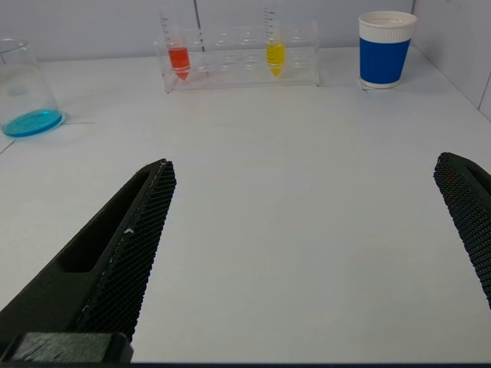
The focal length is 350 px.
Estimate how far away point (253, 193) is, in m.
0.332
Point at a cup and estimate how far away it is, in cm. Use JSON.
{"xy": [385, 26], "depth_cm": 43.9}
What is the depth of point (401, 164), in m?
0.356
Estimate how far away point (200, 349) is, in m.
0.216
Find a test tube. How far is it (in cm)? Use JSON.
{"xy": [279, 61], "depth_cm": 50.9}
